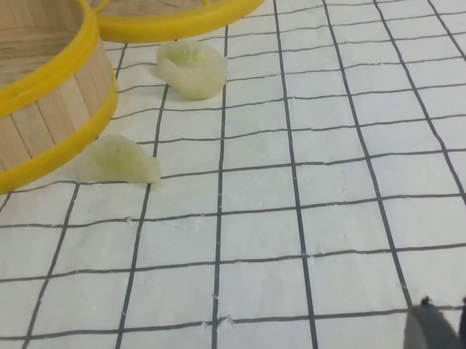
| grip width for the pale yellow-green dumpling at column 191, row 62 | 2.2in |
| the pale yellow-green dumpling at column 191, row 62 distance from lens | 17.5in |
